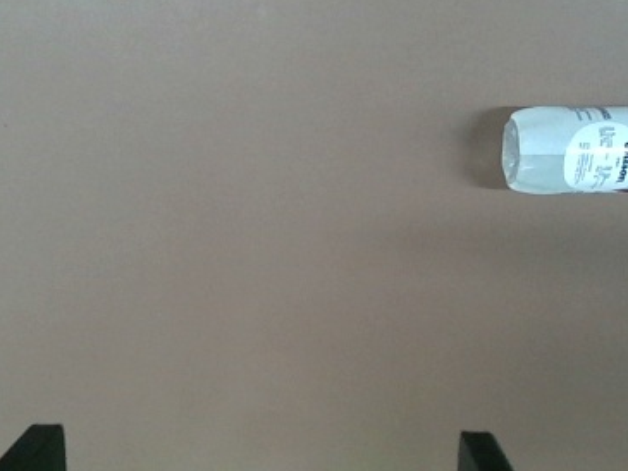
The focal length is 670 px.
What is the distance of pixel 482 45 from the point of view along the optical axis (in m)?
0.588

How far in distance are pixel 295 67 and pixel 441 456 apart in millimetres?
433

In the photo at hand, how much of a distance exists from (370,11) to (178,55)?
0.582 ft

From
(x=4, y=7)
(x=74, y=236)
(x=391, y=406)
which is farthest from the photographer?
(x=391, y=406)

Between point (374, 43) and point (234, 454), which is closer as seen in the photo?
point (374, 43)

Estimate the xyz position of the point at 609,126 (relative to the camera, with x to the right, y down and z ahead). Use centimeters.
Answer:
(24.2, -8.9, 54.4)

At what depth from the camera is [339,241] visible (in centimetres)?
64.8

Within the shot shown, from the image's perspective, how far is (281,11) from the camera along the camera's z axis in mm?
584

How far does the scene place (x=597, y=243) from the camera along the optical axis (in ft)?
2.103

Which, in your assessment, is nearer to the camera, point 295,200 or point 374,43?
point 374,43

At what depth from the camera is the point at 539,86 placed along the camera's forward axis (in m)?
0.597

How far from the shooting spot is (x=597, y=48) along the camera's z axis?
0.586 m

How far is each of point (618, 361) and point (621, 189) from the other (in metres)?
0.206

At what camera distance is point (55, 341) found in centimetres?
69.2

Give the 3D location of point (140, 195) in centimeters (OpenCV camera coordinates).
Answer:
(-16.8, -3.9, 64.0)

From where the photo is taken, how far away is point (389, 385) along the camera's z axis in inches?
27.33

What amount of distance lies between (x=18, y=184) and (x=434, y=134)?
0.401 meters

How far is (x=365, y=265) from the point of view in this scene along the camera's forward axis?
65.5 cm

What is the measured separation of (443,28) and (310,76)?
0.124 metres

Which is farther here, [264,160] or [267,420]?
[267,420]

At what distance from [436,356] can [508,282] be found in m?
0.105

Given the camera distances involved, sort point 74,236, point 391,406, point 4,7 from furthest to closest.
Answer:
1. point 391,406
2. point 74,236
3. point 4,7

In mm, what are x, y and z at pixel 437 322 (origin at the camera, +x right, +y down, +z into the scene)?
(123, 86, 670)
